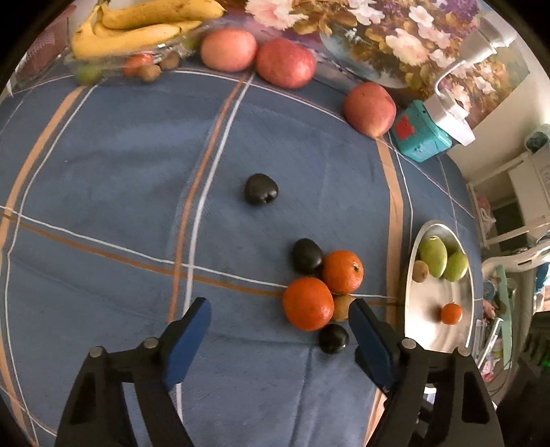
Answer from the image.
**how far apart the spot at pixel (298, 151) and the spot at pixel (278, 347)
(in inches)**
6.8

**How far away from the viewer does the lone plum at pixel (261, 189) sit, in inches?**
6.0

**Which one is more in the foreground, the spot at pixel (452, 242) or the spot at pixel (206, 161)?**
spot at pixel (206, 161)

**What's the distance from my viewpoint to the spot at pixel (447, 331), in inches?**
8.9

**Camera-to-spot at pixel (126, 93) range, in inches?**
5.5

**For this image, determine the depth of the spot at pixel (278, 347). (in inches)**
5.6

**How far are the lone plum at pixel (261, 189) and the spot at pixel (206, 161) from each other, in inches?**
2.1

